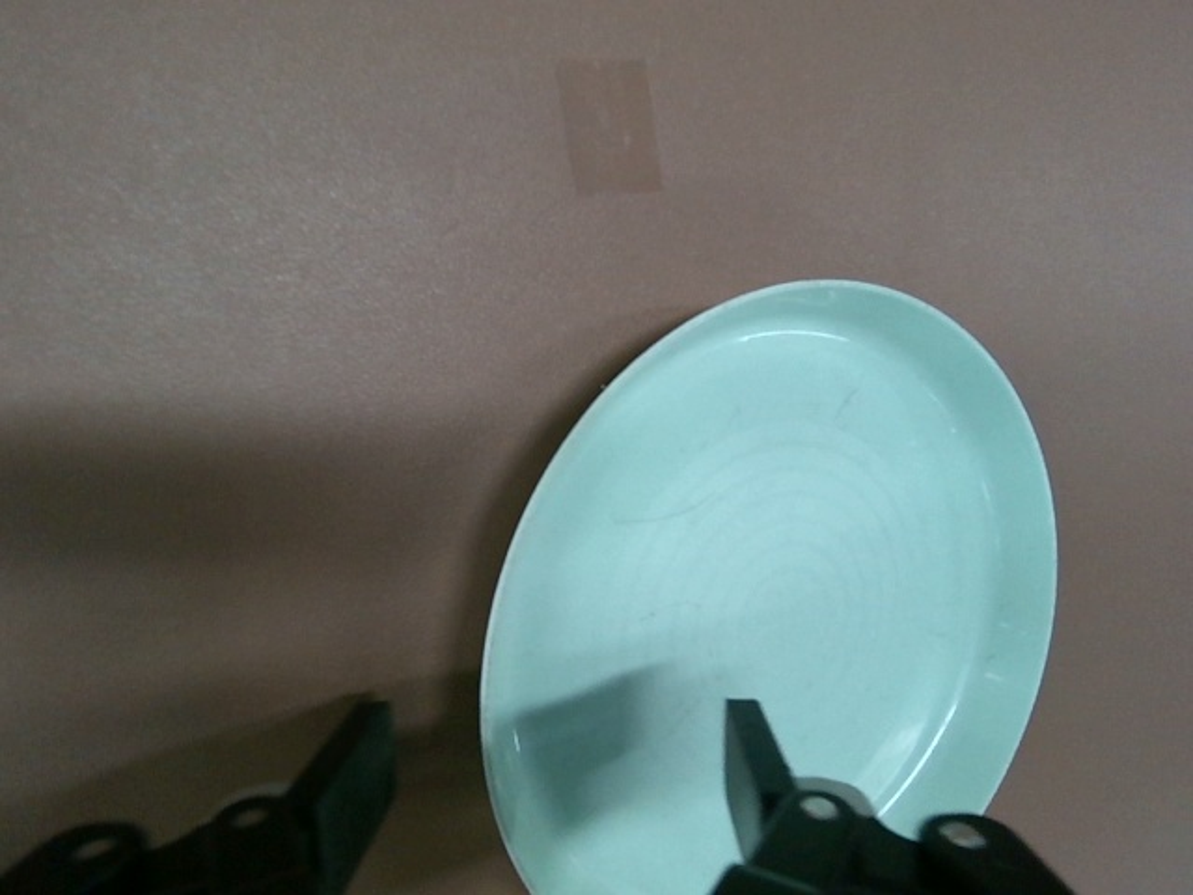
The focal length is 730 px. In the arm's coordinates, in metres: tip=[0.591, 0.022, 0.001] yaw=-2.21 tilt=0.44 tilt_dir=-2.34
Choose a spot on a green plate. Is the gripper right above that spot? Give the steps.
Green plate: pixel (793, 517)
Where the gripper would land: (550, 720)
Offset right in the picture ≈ 0.073 m
Offset up in the picture ≈ 0.039 m
Picture right, in the arm's axes = (cos(yaw), sin(yaw)) = (cos(-2.21), sin(-2.21)) = (-0.597, -0.803)
Picture up, in the arm's axes = (-sin(yaw), cos(yaw)) = (0.803, -0.597)
Move = offset right * picture right + offset up * picture up = 0.073 * (-0.597, -0.803) + 0.039 * (0.803, -0.597) = (-0.012, -0.082) m
Target = tip + move = (0.591, 0.022) + (-0.012, -0.082) = (0.579, -0.060) m
Length of the move = sqrt((-0.012)^2 + (-0.082)^2) = 0.083 m
Lined up (within 0.02 m)? 0.083 >= 0.02, so no
